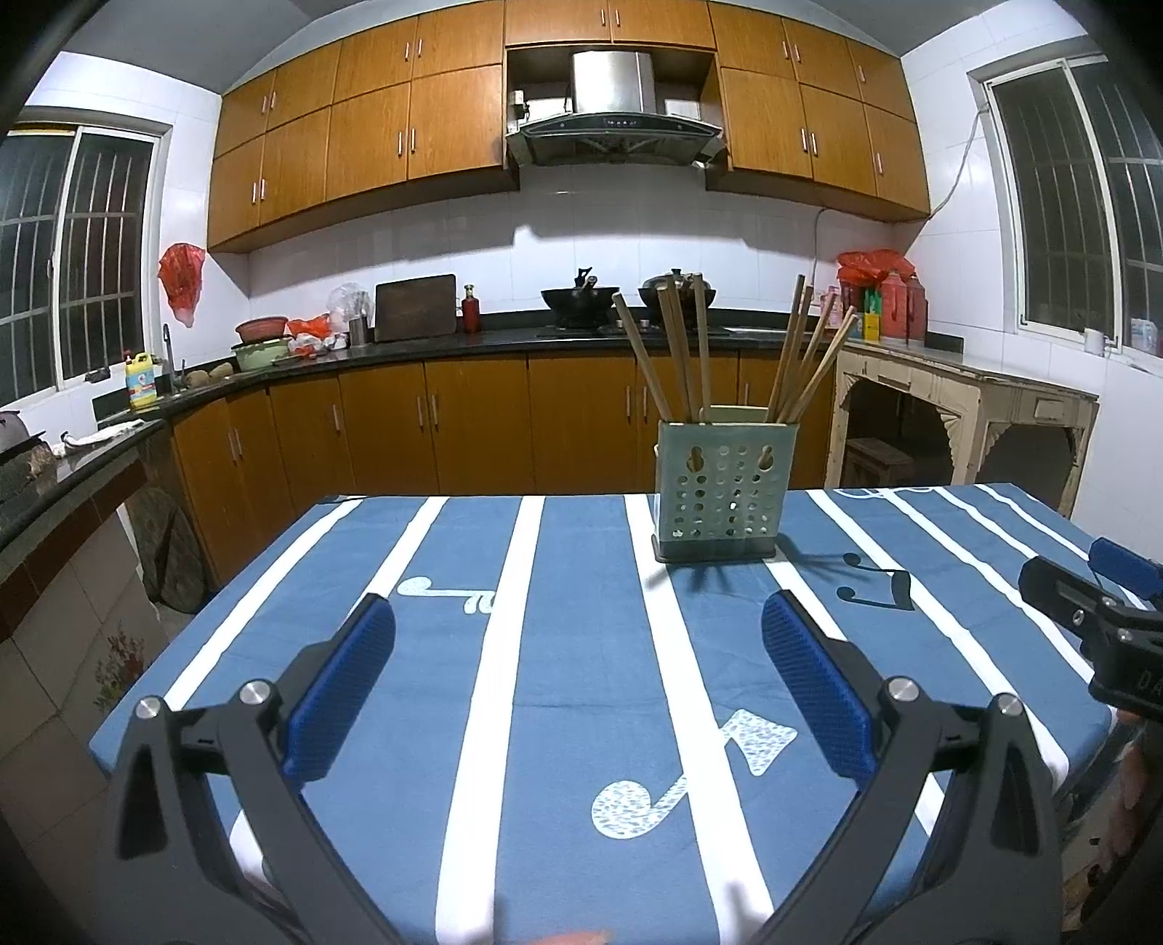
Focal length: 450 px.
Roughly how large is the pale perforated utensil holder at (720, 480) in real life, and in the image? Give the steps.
Real size ~ 15.4 cm
Edges: (721, 560), (729, 406)
Size in pixels = sqrt((729 - 721)**2 + (560 - 406)**2) = 154 px
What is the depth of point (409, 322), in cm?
193.2
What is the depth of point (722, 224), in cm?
181.9
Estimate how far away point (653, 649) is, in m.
0.317
